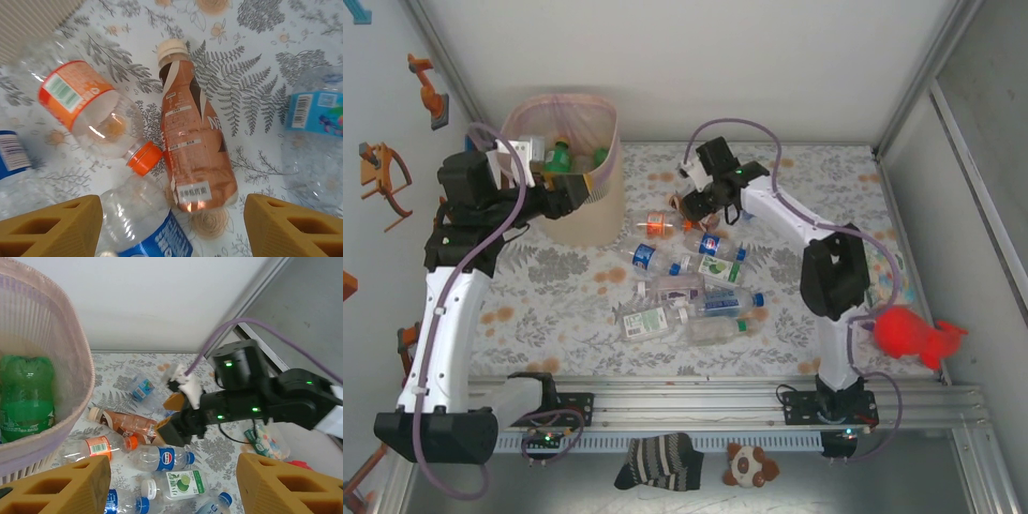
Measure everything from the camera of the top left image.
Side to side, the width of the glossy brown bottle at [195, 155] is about 5.1 cm.
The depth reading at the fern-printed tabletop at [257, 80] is 24.0 cm.
